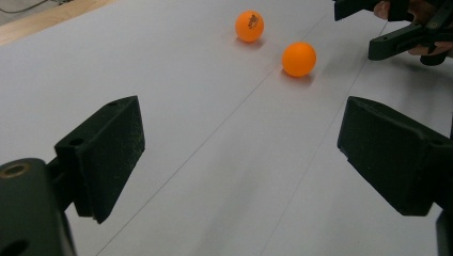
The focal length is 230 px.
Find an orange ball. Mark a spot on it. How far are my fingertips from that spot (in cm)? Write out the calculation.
Where the fingertips would meet: pixel (236, 117), depth ≈ 10.8 cm
Orange ball: pixel (249, 21), depth ≈ 30.4 cm
Forward = object depth − fingertip depth = 30.4 − 10.8 = 19.6 cm
Right of the fingertips ≈ 2.6 cm
Down from the fingertips ≈ -13.5 cm
Total distance = √(forward² + right² + down²) = √(19.6² + 2.6² + (-13.5)²) = 23.9 cm
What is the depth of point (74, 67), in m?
0.274
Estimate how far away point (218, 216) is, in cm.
17.9
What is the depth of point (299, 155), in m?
0.219
